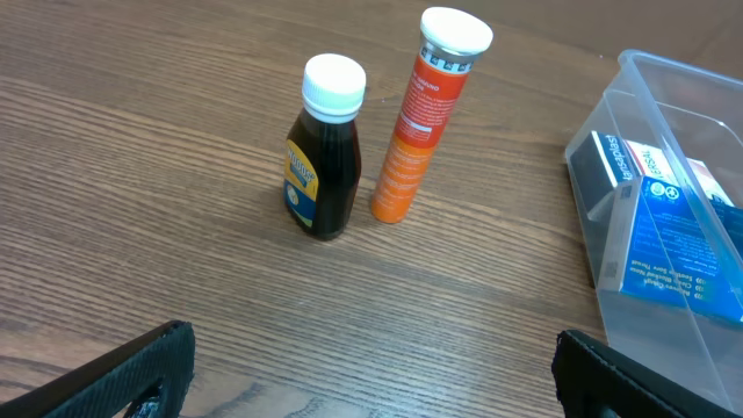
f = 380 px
Relative to the gripper's fingertips, the closer of the white cap at [333, 85] and the container at [692, 340] is the white cap.
The photo shows the container at [692, 340], relative to the dark bottle, on the right.
Vertical direction of the white cap at [333, 85] from the dark bottle in the frame: up
